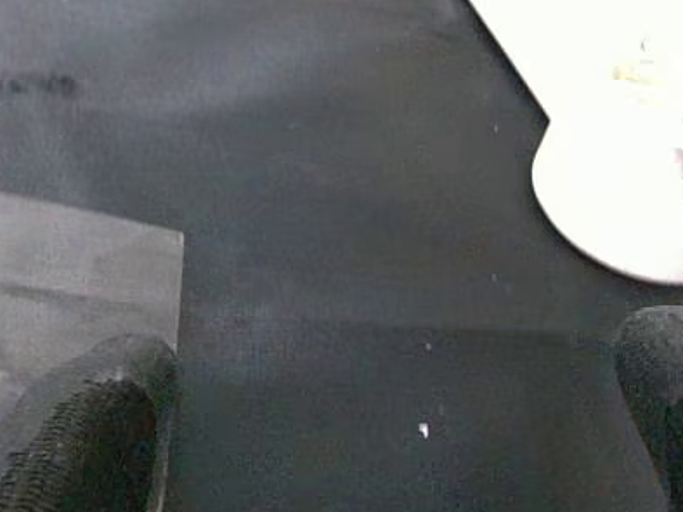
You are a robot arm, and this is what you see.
What is the true 3D distance from point (441, 96) to point (390, 262) in inches? A rough figure will do.
around 3 inches

Tell me how far into the scene point (42, 346) sits, measured from the camera. Measure in inches. A rough figure will do.
around 5 inches

If you stretched a string from point (420, 443) straight to point (321, 393), how long would it be in inches? A rough figure will do.
around 1 inch

